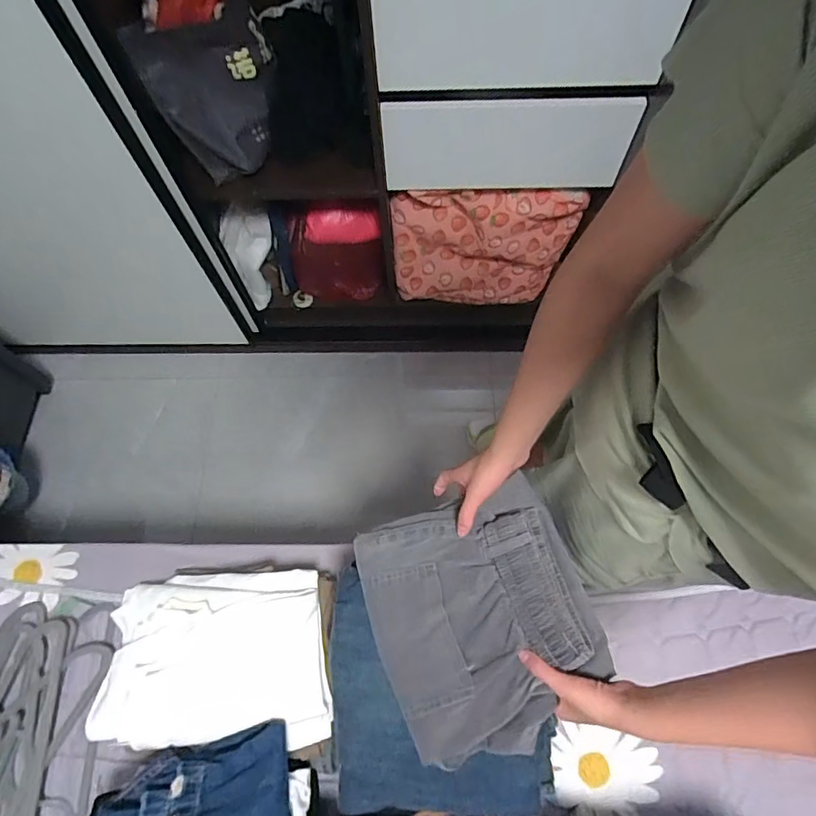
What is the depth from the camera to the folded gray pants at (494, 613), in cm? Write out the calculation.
Opposite edges: (435, 510), (532, 753)
Physical size across the line of sight: about 29.6 cm
Apparent size = sqrt((532 - 435)^2 + (753 - 510)^2) = 262 px
Focal length: about 510 px
Depth = focal length * physical size / apparent size = 510 * 29.6 / 262 = 57.6 cm
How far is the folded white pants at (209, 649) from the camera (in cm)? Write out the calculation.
Opposite edges: (85, 721), (332, 721)
Physical size across the line of sight: about 34.9 cm
Apparent size = 332 - 85 = 247 px
Depth = focal length * physical size / apparent size = 510 * 34.9 / 247 = 72.1 cm
